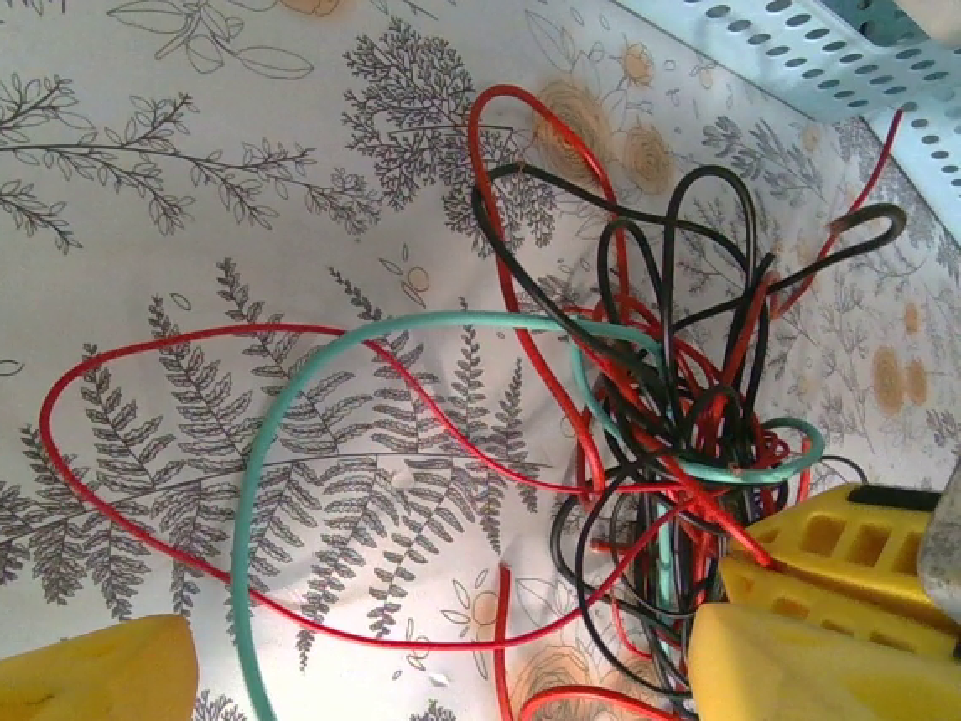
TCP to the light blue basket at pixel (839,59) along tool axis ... 0.24 m
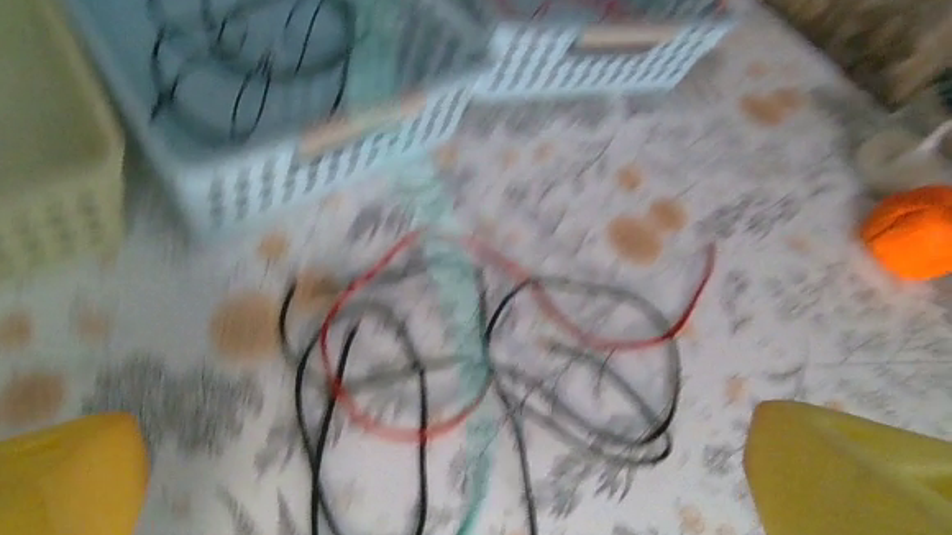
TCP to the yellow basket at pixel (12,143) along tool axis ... 0.29 m
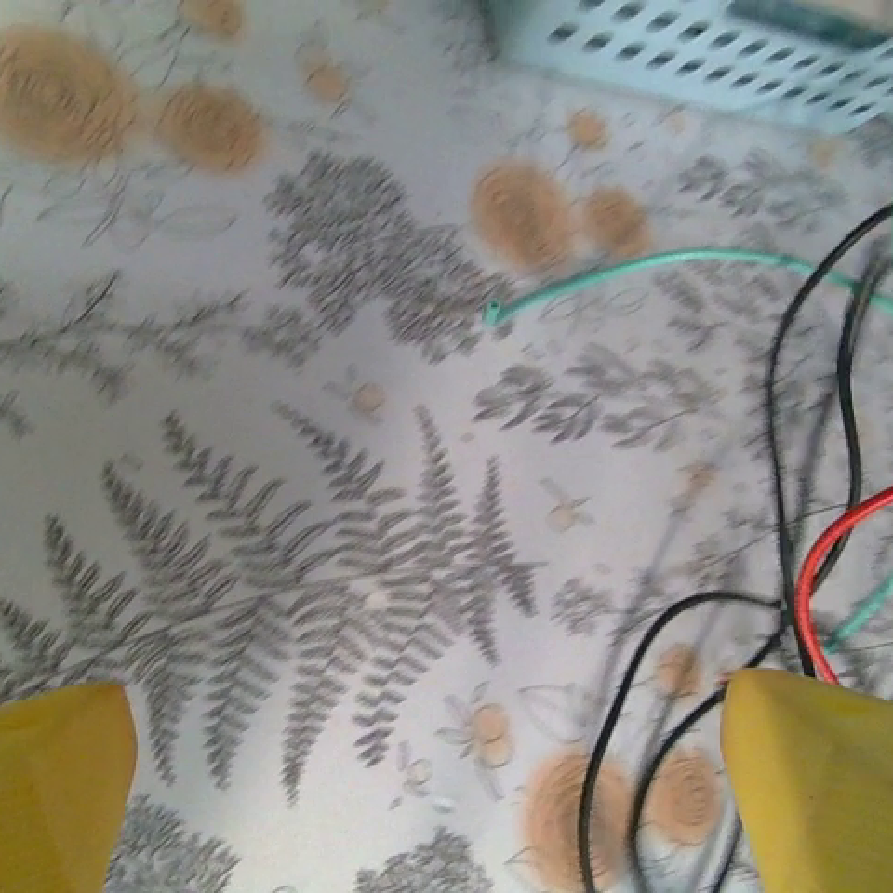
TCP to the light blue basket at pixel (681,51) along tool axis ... 0.23 m
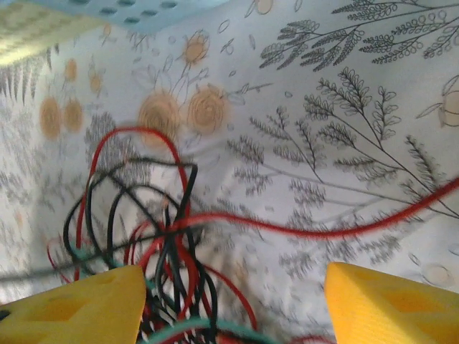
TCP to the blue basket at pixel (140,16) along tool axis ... 0.11 m
